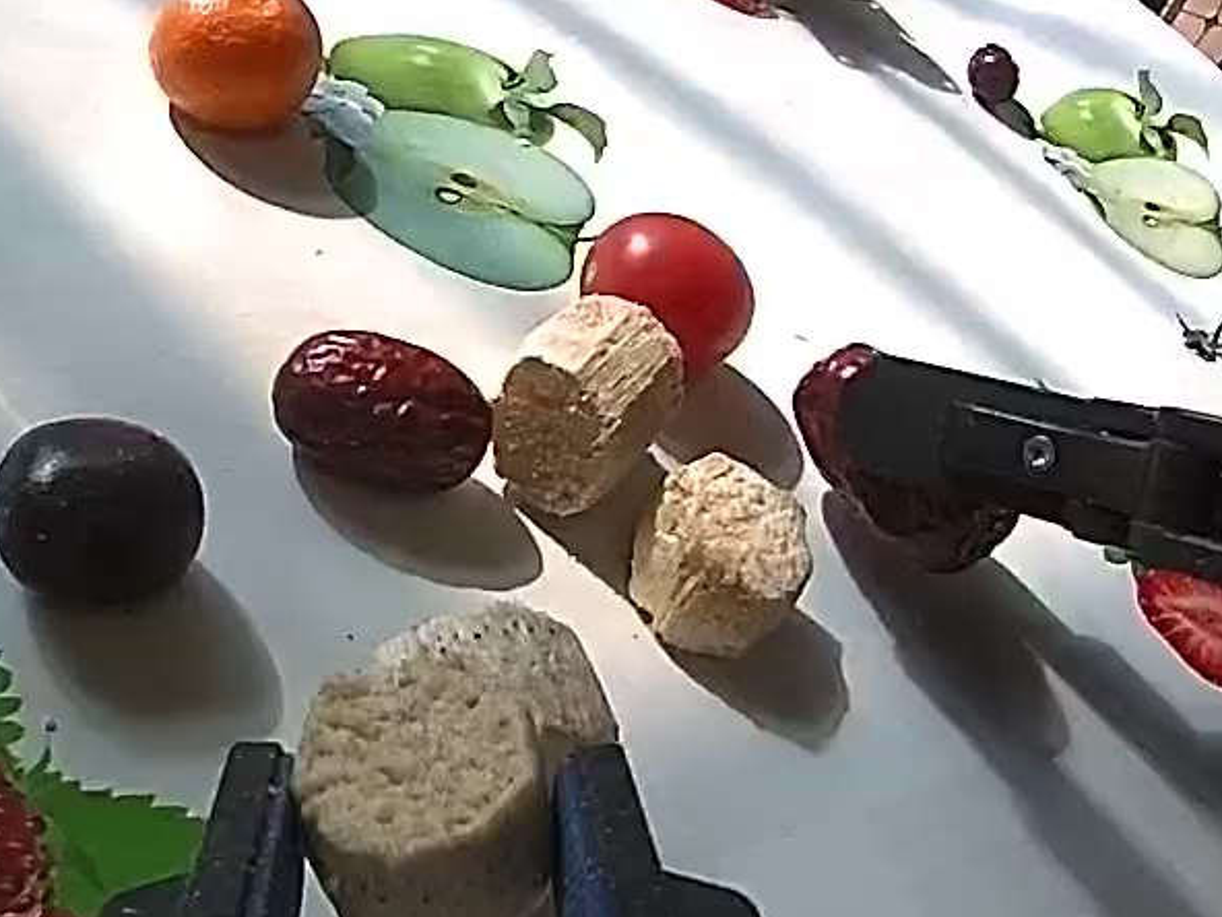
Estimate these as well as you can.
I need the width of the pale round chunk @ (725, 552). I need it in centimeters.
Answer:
2.6 centimetres
